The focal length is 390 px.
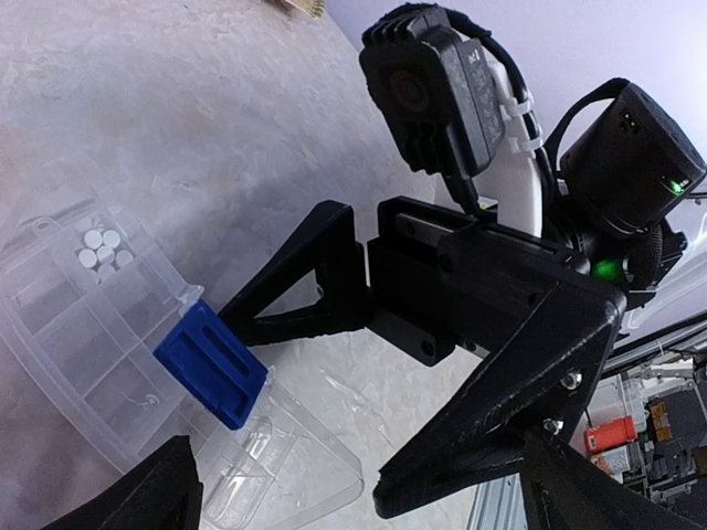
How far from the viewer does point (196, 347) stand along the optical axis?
0.11 m

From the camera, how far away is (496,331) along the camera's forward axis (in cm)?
13.7

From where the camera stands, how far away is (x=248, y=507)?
0.14 m

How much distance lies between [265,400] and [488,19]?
2.029ft

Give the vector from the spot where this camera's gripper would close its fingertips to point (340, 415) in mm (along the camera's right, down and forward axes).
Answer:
(-9, 34, 116)

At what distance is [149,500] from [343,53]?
543 millimetres

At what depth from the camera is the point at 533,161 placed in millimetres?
127

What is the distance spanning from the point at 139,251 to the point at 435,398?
23.8 cm

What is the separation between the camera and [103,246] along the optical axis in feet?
0.47

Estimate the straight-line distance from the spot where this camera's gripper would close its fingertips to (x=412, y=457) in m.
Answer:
0.02

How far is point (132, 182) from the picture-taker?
167 mm

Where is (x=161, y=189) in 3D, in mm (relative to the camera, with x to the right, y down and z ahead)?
(-98, -39, 180)

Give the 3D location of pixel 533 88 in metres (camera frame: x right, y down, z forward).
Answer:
(0.283, -0.281, 0.533)

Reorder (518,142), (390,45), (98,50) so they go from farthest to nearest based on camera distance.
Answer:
(98,50) → (518,142) → (390,45)

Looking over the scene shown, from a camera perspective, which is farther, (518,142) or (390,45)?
(518,142)

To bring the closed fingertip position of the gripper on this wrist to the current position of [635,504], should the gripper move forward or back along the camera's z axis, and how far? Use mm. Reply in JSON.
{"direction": "back", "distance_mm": 43}

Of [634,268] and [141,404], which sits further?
[634,268]

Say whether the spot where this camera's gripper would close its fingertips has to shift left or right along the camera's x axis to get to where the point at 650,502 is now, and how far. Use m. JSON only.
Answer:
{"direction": "right", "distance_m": 0.056}

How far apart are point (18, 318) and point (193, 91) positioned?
18.4 cm

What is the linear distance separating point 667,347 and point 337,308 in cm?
74.4

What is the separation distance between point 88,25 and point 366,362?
285mm

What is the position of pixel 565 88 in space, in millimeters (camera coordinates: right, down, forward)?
(331, -279, 510)

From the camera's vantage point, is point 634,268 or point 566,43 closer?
point 634,268

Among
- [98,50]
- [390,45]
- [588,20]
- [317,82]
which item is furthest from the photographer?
[588,20]

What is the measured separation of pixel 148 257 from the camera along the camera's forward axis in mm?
160

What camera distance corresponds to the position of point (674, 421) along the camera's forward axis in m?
2.66

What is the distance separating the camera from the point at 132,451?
11.8 cm
